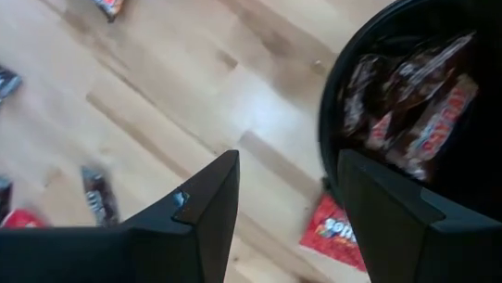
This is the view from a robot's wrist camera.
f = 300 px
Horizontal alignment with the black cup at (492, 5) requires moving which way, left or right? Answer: Should be right.
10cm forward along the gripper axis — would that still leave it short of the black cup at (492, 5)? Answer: No
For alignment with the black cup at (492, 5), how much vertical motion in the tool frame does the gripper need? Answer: Go 5.5cm up.
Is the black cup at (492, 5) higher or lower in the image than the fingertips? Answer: The black cup at (492, 5) is higher in the image.
